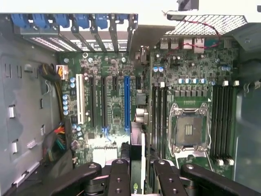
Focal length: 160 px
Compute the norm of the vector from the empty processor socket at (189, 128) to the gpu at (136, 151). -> 20.8cm
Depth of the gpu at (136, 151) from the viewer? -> 12.4cm
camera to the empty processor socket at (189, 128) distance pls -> 30.2cm
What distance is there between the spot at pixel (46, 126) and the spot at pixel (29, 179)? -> 8.0cm
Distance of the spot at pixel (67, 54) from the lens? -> 27.9cm
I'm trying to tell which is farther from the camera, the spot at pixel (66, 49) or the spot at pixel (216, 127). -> The spot at pixel (216, 127)
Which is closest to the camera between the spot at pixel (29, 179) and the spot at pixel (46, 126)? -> The spot at pixel (29, 179)
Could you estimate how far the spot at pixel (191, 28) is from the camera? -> 21.8cm
